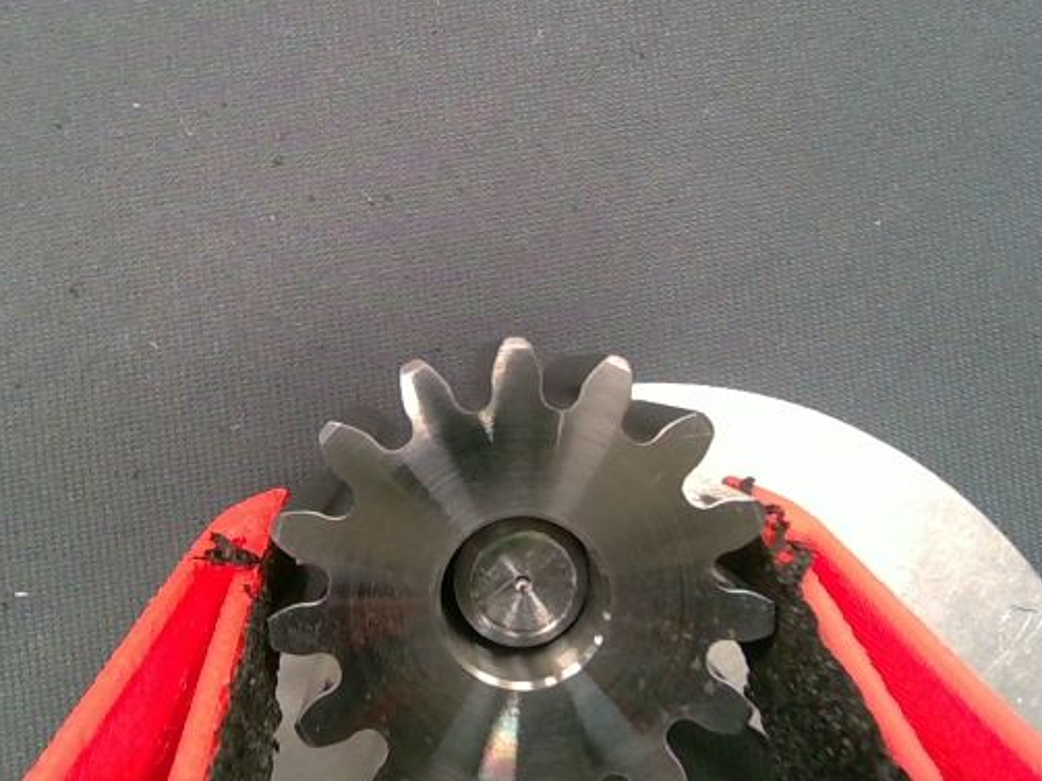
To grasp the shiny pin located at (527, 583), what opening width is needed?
1.3 cm
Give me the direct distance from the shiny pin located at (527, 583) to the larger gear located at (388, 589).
1.3 cm
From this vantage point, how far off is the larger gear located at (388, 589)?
7.5 cm
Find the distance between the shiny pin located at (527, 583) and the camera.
7.6 cm
